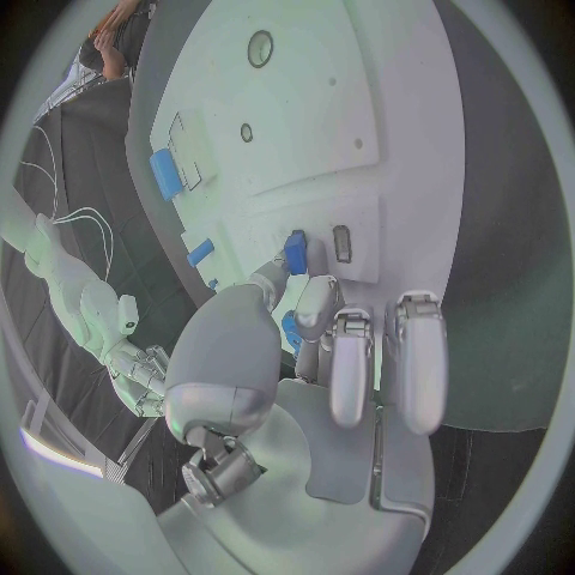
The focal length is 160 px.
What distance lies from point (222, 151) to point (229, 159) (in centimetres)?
1.3

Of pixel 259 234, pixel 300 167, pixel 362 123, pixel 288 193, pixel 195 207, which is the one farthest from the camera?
pixel 195 207

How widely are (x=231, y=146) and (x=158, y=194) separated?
328 mm

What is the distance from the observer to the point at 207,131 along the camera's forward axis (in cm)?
12.2

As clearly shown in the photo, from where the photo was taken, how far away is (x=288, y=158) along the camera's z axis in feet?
0.320

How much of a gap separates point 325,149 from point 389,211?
51 mm

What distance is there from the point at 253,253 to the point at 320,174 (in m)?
0.117

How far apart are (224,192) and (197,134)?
60 millimetres

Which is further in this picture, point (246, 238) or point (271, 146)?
point (246, 238)

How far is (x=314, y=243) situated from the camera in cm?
11.7

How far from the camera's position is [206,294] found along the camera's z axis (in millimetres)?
427

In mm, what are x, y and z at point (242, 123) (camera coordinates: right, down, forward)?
(-38, -105, 98)

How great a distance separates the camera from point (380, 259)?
108 mm

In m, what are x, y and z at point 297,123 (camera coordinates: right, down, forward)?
(0.004, -0.084, 0.081)

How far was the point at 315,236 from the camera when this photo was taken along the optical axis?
120mm

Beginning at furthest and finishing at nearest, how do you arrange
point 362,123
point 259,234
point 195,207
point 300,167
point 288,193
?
point 195,207, point 259,234, point 288,193, point 300,167, point 362,123

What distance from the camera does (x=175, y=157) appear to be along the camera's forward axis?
0.525 feet

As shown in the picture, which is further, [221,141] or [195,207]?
[195,207]

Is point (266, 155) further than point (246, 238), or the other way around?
point (246, 238)

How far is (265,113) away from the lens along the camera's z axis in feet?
0.280

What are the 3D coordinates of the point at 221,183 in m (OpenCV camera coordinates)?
(-0.077, -0.095, 0.155)

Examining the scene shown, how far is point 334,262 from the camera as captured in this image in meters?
0.124

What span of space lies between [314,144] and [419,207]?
71mm
